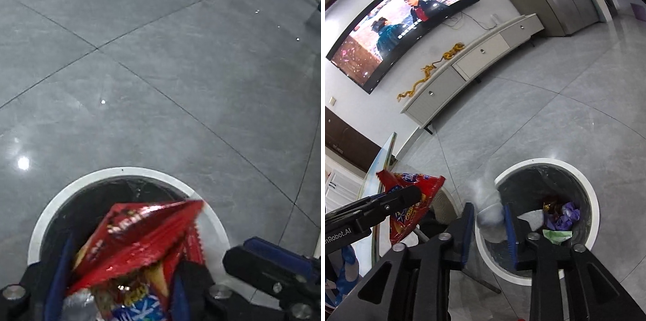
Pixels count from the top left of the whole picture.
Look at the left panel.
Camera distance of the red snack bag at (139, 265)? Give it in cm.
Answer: About 10.4 cm.
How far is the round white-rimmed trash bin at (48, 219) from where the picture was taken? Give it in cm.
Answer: About 28.9 cm.
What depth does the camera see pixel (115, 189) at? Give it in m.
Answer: About 0.360 m.
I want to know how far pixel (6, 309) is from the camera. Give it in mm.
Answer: About 63 mm.
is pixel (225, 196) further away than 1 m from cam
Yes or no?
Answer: No.
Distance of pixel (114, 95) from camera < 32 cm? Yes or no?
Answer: No.
